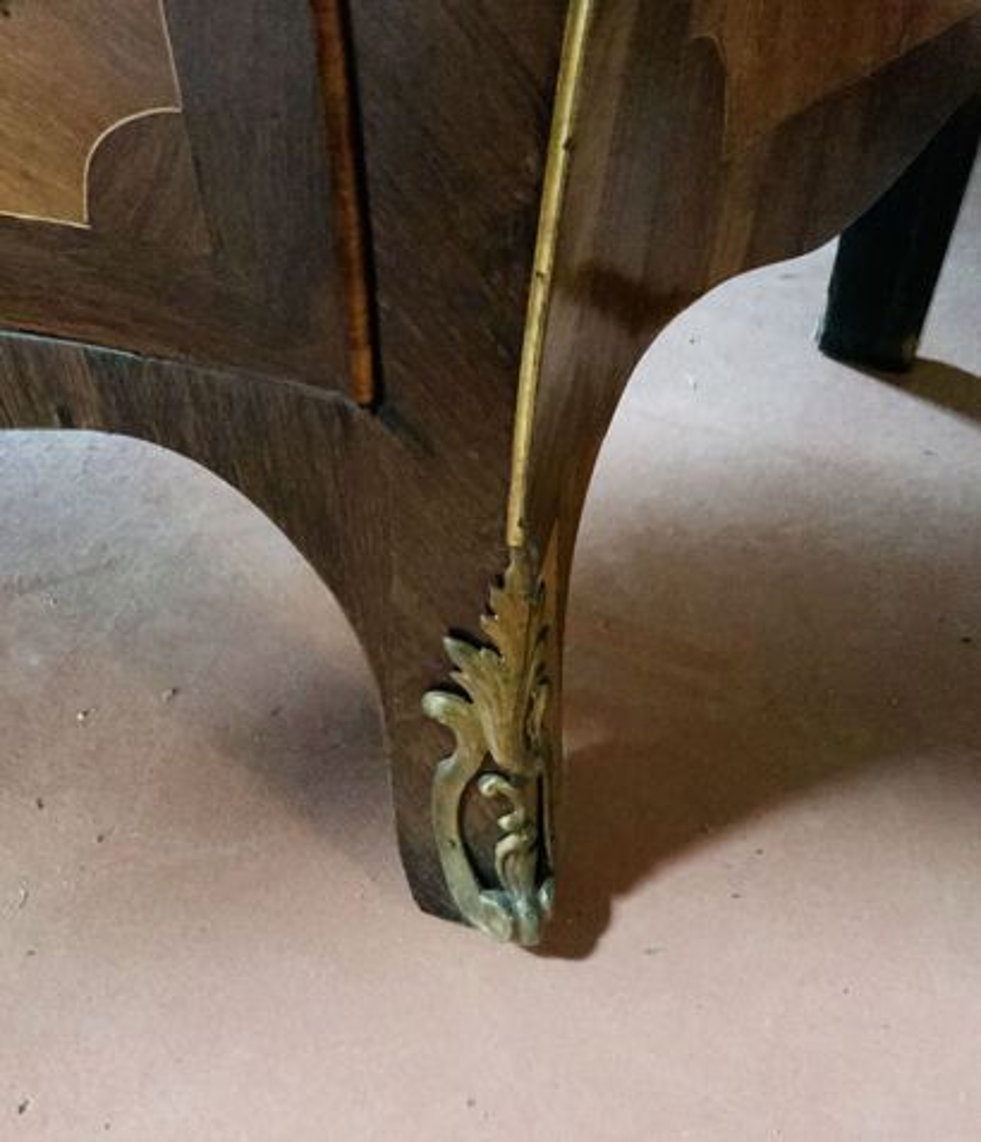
i need the depth for the furniture foot at 501,760
(Unit: centimeters)
Roughly 64 centimetres.
i need the depth for the surface at 812,733
(Unit: centimeters)
Roughly 82 centimetres.
i need the depth for the surface at 156,767
(Unit: centimeters)
Roughly 80 centimetres.
